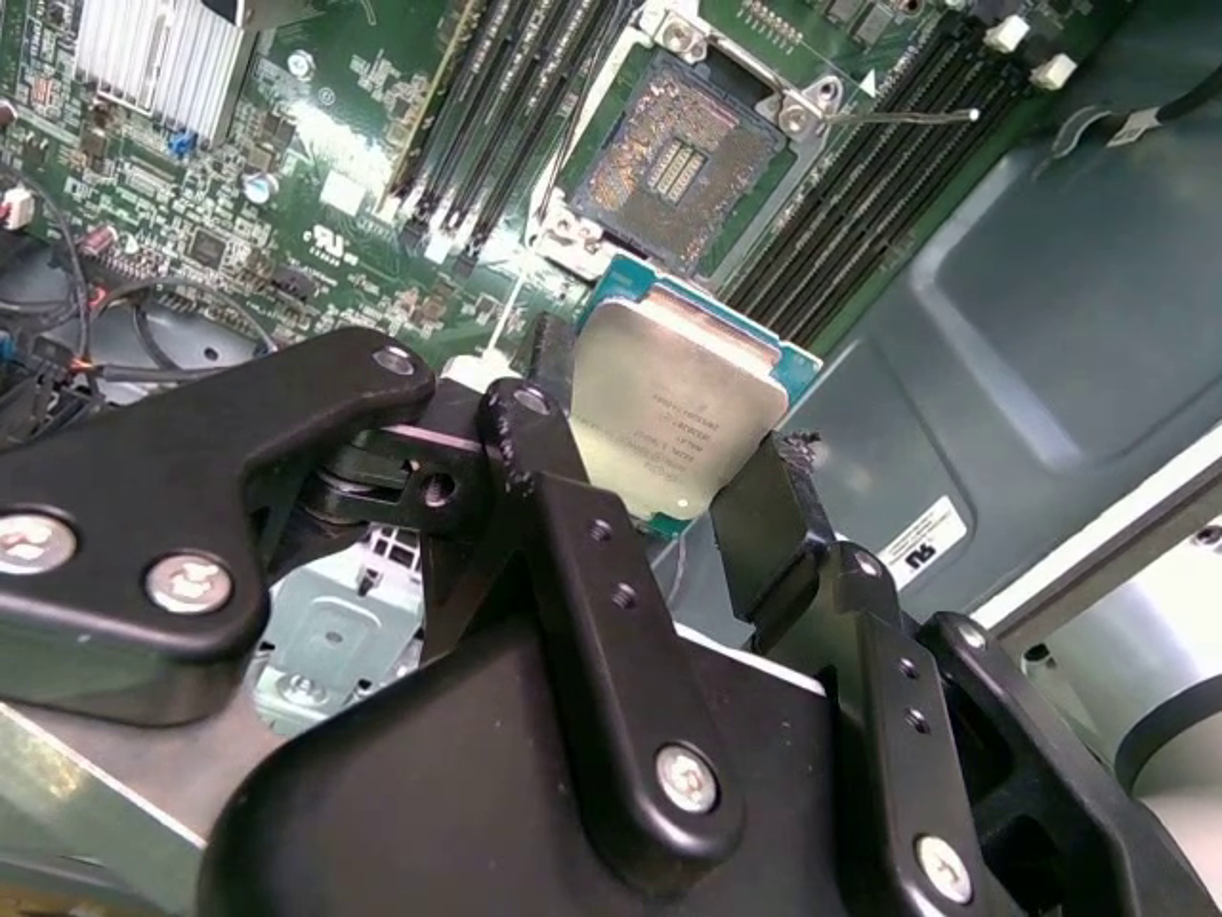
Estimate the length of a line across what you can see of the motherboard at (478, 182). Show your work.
Actual size ≈ 32.7 cm
Endpoints: (39, 182), (974, 182)
Size in pixels = 974 - 39 = 935 px
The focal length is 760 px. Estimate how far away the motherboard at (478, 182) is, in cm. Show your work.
Distance = focal length × actual size / size in pixels = 760 × 32.7 / 935 = 26.6 cm
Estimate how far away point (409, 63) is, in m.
0.241
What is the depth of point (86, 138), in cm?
25.3
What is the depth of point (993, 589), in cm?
17.2
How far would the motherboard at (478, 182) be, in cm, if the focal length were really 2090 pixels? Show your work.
Distance = focal length × actual size / size in pixels = 2090 × 32.7 / 935 = 73.1 cm
